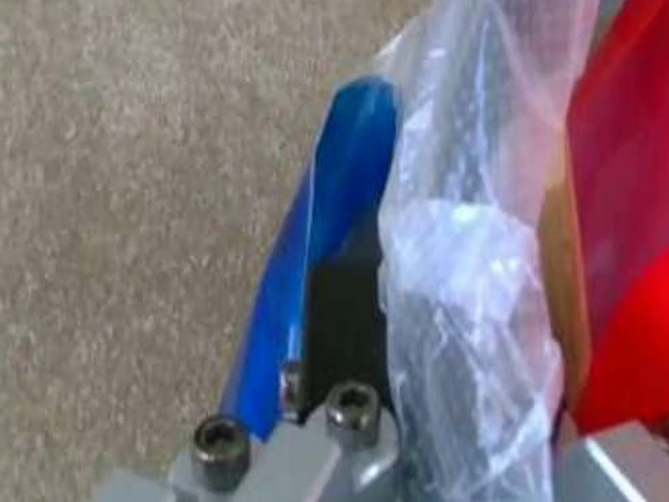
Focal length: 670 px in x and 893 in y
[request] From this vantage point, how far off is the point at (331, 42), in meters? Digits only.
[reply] 0.421
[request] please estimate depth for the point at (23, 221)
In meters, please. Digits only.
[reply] 0.352
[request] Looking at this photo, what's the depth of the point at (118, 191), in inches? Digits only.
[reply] 14.5
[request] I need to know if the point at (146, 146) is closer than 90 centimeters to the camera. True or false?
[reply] true
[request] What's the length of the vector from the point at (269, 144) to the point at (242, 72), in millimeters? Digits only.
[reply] 38
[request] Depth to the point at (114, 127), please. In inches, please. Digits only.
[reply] 14.8
